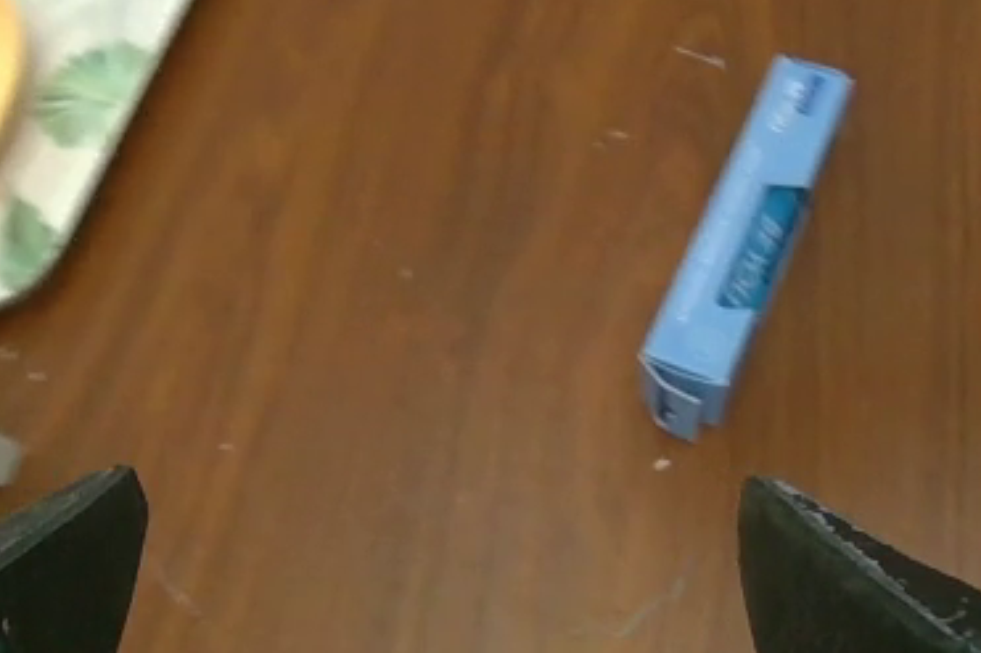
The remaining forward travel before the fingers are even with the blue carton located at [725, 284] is 19.3 centimetres.
